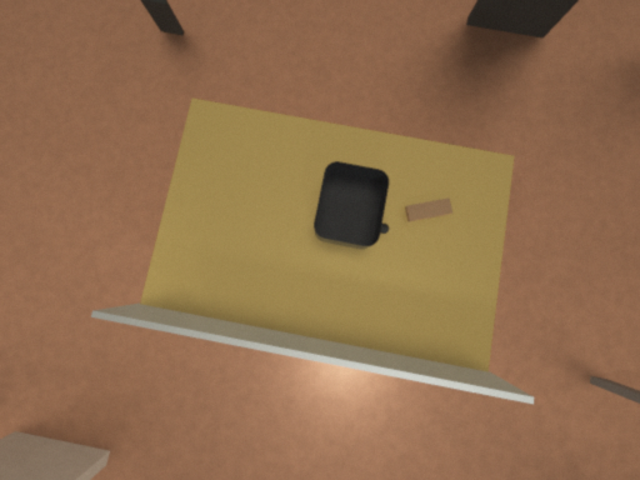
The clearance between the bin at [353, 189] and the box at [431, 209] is 9.8cm.
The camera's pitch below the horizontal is 84°.
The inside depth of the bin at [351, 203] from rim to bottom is 12.1cm.
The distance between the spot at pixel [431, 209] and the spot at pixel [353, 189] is 32.0cm.
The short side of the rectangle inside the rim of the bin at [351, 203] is 23.8cm.
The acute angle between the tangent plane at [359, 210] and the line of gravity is 90°.
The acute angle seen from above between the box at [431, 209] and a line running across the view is 10°.
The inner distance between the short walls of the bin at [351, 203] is 28.7cm.
